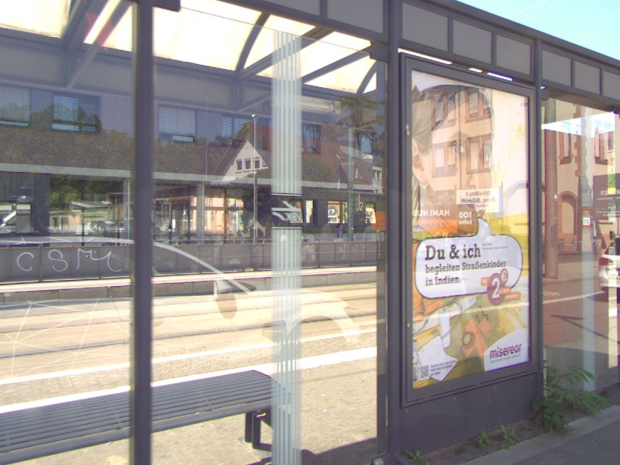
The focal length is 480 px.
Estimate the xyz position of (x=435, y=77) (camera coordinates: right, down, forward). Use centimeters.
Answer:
(72, -87, 289)

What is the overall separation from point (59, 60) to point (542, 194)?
361 cm

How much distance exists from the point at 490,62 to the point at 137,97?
2312 mm

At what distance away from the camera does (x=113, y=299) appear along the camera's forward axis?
31.7 ft

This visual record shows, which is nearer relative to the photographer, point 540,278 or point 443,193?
point 443,193

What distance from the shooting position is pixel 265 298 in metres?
10.3

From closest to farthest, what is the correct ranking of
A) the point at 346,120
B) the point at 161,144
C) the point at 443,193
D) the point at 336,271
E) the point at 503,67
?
the point at 443,193, the point at 503,67, the point at 346,120, the point at 336,271, the point at 161,144

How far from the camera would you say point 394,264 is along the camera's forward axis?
2695mm

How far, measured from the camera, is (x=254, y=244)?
584 inches

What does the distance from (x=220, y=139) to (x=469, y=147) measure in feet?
75.5

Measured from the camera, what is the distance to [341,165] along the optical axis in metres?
29.4

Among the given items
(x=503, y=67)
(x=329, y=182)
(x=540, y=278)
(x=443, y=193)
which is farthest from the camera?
(x=329, y=182)

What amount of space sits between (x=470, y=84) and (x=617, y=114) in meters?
1.99

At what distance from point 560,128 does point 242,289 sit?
28.1 feet

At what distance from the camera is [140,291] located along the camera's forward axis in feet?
34.7

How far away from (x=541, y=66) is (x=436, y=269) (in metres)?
1.77

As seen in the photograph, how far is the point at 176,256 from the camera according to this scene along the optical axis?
43.9 feet

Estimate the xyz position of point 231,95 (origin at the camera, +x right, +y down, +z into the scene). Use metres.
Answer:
(-0.66, -1.10, 3.95)

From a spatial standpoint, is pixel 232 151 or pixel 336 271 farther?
pixel 232 151

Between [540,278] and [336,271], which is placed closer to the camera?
[540,278]

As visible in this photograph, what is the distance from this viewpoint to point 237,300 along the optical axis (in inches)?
395

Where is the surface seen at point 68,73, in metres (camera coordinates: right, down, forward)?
(-1.66, -1.05, 3.13)

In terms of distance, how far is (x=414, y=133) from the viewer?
9.12 feet
